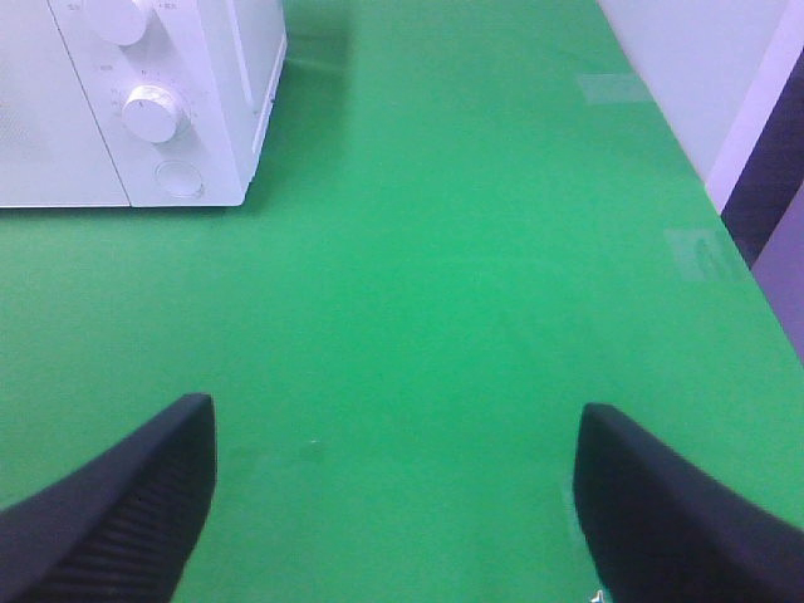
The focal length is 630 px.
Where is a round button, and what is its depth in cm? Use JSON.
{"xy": [118, 21], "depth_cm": 38.6}
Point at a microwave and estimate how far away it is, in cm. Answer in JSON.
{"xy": [138, 101], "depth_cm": 42.3}
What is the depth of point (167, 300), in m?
0.459
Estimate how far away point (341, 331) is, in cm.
43.7
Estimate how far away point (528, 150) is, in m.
0.579
